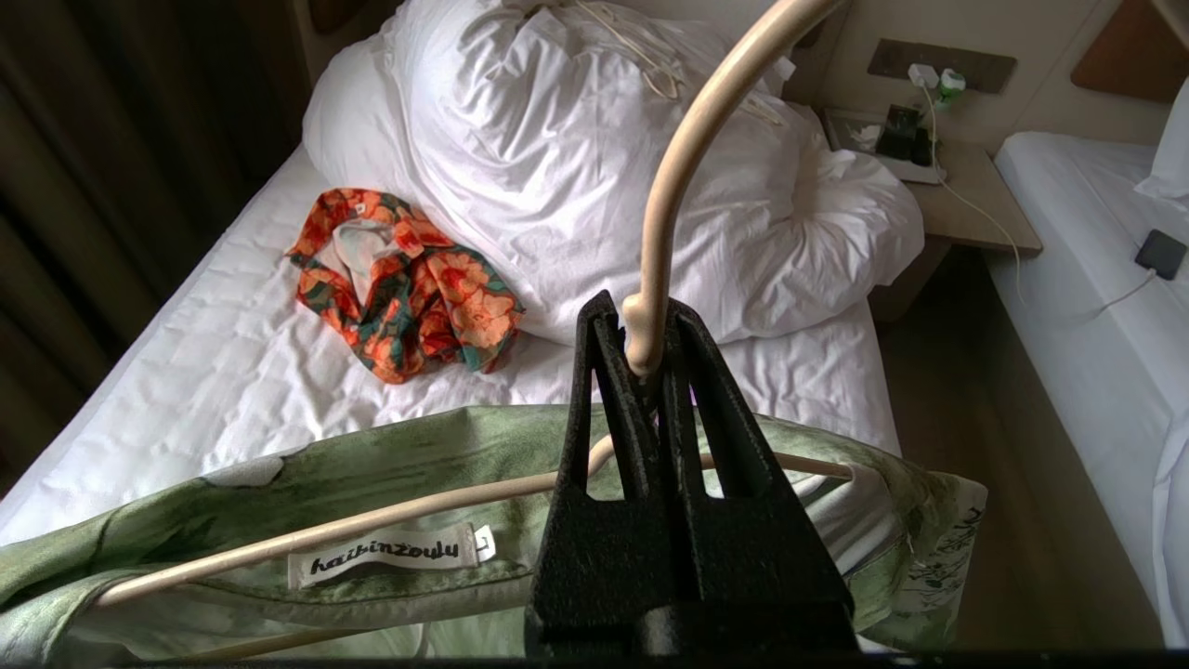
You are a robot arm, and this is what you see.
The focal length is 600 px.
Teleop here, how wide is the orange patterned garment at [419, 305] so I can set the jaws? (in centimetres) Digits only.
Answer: 23
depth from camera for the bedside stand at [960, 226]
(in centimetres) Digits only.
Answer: 141
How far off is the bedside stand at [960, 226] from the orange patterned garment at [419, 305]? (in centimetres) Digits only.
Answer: 126
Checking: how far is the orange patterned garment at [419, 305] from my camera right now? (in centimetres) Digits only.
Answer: 87
